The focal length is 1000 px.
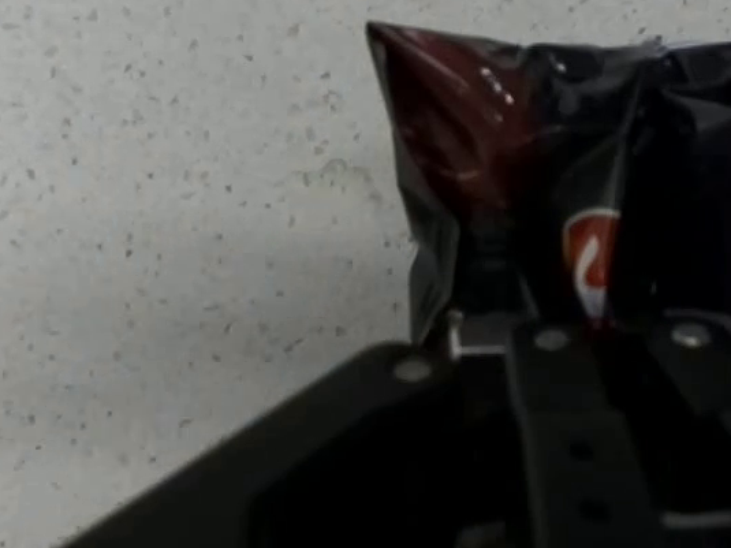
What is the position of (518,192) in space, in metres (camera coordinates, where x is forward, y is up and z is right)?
(0.160, 0.013, 0.025)

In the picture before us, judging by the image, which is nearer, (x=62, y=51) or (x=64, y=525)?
(x=62, y=51)

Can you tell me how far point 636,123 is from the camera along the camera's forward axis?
0.160 metres

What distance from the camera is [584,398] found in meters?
0.113

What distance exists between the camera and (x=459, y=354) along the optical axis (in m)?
0.136

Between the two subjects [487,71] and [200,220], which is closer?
[487,71]

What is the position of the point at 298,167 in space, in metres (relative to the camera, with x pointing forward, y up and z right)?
(0.298, 0.032, -0.020)

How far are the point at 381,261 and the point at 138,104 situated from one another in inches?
3.45

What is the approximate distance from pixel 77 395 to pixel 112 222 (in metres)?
0.056

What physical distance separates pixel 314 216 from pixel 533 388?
0.193m

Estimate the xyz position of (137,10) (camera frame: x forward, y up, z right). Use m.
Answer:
(0.275, 0.074, -0.064)

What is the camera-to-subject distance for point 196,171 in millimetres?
294

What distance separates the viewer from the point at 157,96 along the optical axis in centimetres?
28.4

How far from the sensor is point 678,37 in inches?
11.95

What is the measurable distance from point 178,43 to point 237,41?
16 mm

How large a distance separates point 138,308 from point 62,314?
0.022m

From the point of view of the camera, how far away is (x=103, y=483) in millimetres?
322

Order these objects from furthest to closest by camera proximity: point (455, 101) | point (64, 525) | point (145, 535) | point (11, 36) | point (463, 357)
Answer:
1. point (64, 525)
2. point (11, 36)
3. point (455, 101)
4. point (463, 357)
5. point (145, 535)

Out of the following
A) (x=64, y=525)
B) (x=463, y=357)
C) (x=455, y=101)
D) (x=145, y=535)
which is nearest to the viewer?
(x=145, y=535)

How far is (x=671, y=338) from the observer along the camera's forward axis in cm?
12.8

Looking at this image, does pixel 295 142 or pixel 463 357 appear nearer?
pixel 463 357

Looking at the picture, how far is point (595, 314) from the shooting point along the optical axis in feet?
0.463
